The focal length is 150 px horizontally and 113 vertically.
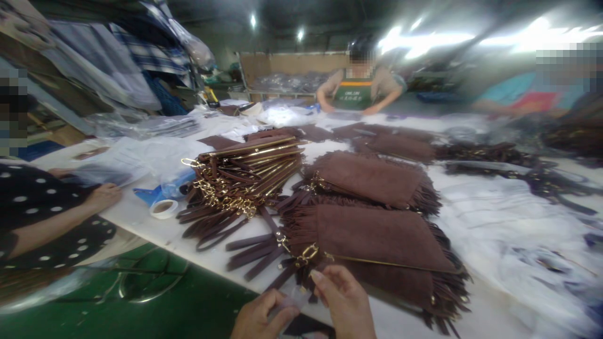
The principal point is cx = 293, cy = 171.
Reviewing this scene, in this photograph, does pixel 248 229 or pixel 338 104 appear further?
pixel 338 104

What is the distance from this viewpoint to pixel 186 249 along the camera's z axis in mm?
407

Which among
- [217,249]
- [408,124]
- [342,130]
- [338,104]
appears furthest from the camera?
[338,104]

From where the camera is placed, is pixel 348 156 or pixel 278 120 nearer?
pixel 348 156

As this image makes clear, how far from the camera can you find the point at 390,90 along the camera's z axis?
4.196 feet

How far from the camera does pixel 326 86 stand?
1385 millimetres

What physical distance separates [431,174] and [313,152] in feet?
1.846

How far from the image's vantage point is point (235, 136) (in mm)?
1008

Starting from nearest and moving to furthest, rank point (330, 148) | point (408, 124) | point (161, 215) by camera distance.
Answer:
point (161, 215)
point (330, 148)
point (408, 124)

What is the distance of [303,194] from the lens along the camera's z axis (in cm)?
49.6

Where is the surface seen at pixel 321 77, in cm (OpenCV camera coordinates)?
(37.9, -170.3, 200.4)

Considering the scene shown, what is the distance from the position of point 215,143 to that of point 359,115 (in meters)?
1.199

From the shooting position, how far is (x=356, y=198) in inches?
19.50

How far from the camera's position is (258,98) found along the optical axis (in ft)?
7.094

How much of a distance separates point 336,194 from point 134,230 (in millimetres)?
683

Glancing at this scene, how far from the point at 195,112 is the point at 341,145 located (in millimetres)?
1531

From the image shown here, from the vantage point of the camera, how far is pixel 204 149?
0.636 meters

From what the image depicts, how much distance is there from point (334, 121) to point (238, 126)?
29.74 inches

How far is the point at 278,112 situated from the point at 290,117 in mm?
99

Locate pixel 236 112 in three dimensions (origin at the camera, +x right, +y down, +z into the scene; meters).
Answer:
(-0.499, -0.689, 1.299)

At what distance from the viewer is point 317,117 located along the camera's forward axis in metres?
1.200

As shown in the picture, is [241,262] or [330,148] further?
[330,148]

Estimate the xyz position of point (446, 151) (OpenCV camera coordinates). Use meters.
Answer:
(0.802, -0.137, 0.771)
